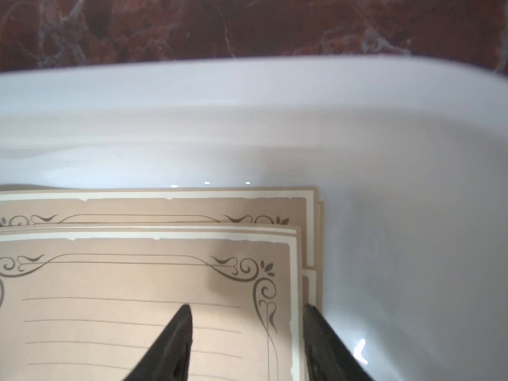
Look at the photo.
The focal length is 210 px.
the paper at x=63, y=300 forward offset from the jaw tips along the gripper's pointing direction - 0.019 m
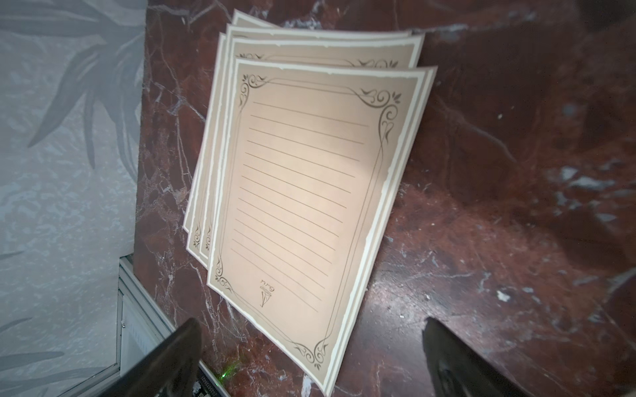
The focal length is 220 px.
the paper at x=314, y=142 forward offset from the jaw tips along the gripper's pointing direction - 0.128 m
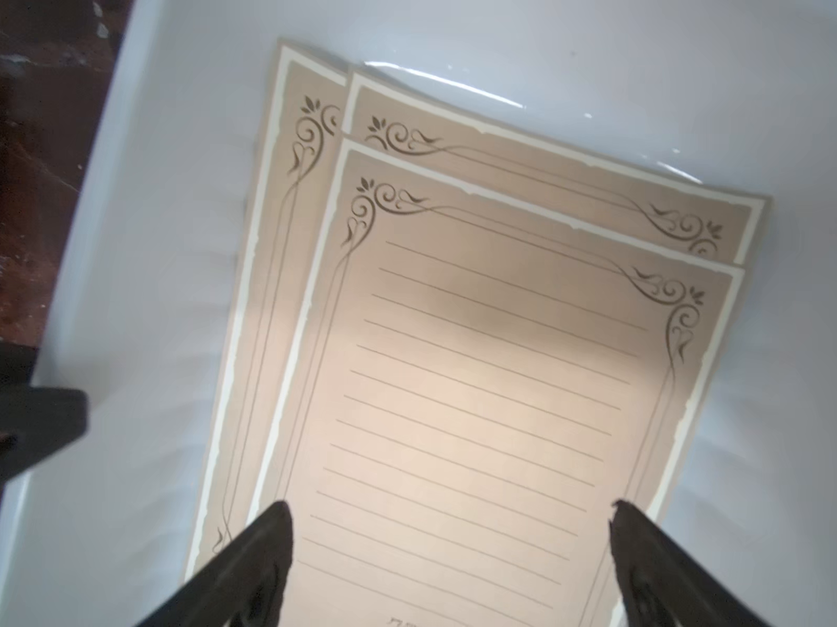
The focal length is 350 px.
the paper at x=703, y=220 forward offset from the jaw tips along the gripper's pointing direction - 0.092 m
